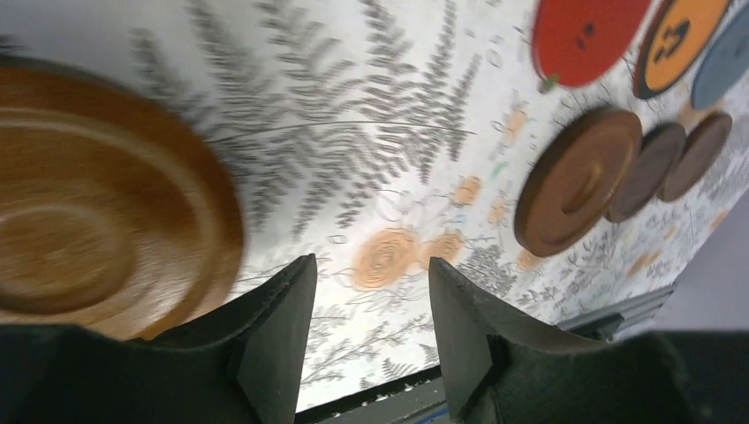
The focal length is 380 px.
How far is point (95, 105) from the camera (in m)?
0.098
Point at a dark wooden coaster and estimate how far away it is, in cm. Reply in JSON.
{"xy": [656, 161], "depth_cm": 30.4}
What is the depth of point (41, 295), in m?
0.114
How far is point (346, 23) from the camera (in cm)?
12.5
